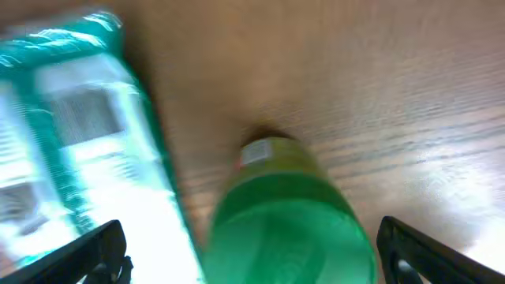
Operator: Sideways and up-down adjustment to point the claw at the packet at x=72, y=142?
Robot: Left 10.9cm, up 0.4cm
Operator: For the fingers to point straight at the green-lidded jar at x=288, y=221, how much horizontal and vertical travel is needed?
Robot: Right 1.3cm, up 0.7cm
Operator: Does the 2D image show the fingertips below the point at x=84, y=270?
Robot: No
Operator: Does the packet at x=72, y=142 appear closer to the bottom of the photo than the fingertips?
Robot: No
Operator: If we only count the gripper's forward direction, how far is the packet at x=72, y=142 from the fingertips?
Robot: 6.7cm
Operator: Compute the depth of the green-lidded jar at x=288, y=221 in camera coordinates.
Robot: 9.0cm
